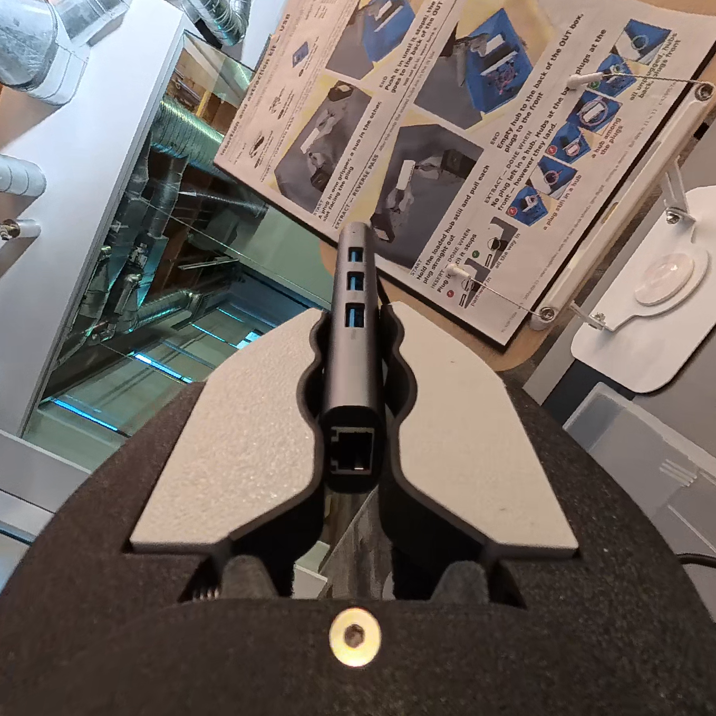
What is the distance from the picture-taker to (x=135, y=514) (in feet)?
0.22

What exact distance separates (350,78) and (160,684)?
0.48m

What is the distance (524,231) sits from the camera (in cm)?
36.0

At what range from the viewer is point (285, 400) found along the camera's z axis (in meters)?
0.09

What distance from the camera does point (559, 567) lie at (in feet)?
0.20

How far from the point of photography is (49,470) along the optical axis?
291.6 cm

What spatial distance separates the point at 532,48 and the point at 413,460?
408 mm

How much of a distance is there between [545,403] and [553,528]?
1.671ft

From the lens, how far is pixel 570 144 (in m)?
0.34

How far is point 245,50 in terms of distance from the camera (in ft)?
11.14

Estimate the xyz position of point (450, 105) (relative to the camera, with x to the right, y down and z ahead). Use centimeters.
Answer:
(8.3, -22.6, 36.8)

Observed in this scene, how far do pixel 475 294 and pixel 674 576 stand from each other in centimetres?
33.7

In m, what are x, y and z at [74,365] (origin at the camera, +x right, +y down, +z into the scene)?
(-2.735, 0.062, 4.130)

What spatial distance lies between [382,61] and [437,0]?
0.07m

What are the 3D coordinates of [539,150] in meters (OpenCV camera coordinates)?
(0.154, -0.177, 0.351)

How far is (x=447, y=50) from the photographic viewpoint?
0.36m

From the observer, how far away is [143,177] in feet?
10.75
